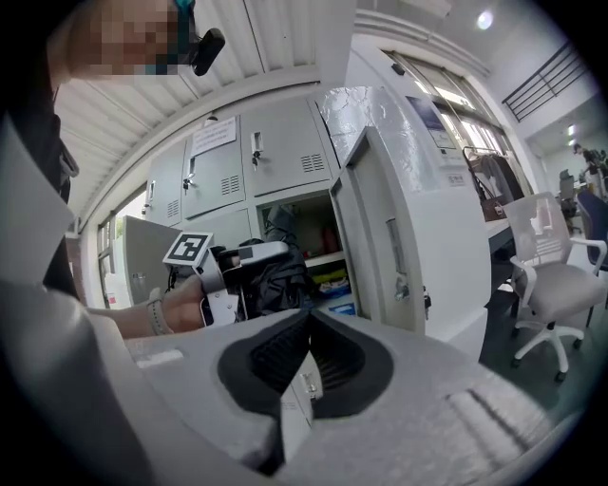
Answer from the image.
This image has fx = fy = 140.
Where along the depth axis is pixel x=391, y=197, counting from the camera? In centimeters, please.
18.5

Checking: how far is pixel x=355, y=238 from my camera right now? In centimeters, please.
36.6

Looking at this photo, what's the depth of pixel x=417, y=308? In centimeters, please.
16.6

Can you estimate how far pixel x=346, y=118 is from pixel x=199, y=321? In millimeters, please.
816

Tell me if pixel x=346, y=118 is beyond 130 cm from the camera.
No

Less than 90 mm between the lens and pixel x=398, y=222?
No

